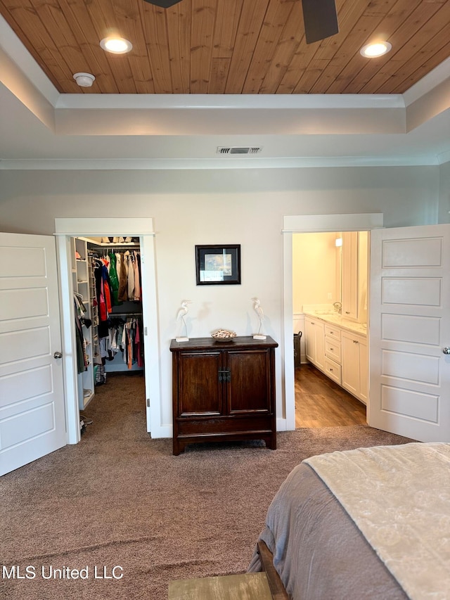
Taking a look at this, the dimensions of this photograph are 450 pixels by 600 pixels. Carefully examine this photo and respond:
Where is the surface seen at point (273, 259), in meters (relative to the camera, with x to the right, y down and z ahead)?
(0.47, -0.39, 3.57)

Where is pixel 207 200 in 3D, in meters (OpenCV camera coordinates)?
(-0.16, -0.94, 3.47)

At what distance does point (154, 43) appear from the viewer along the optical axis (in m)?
2.03

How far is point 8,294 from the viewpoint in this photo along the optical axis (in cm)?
298

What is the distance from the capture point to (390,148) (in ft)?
10.5

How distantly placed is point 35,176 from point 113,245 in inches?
86.9

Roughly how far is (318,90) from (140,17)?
138 centimetres

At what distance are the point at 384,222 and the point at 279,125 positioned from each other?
1.53 meters

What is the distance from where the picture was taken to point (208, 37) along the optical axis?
198 cm

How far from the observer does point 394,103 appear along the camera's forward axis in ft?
9.22

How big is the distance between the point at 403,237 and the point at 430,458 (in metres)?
2.27

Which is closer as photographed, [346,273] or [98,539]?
[98,539]

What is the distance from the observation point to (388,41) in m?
2.06

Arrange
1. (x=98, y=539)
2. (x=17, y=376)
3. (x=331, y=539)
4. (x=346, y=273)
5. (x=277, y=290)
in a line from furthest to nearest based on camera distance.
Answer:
1. (x=346, y=273)
2. (x=277, y=290)
3. (x=17, y=376)
4. (x=98, y=539)
5. (x=331, y=539)

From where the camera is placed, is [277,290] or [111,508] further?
[277,290]

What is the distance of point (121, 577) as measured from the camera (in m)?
1.93

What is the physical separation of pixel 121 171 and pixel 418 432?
3.61 m

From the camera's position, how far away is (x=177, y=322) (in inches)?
139

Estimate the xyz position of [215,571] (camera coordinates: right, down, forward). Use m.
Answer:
(-0.05, 1.43, 1.93)

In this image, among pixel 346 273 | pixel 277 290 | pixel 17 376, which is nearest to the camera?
pixel 17 376

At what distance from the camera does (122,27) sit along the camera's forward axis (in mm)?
1896

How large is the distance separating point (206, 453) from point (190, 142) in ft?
8.60

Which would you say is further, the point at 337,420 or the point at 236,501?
the point at 337,420
